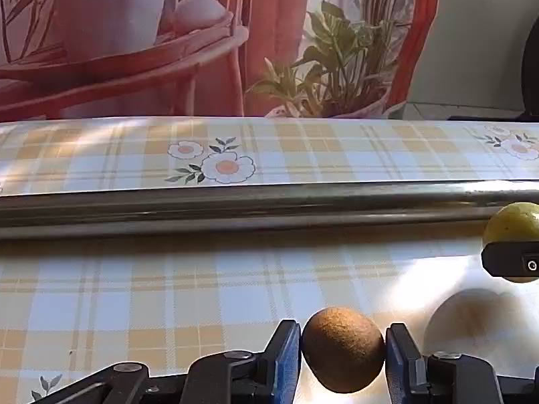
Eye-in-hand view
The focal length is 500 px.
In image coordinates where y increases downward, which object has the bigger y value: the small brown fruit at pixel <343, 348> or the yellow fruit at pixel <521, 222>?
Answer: The small brown fruit.
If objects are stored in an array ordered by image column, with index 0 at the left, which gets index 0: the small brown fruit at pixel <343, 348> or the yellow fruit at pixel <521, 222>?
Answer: The small brown fruit.
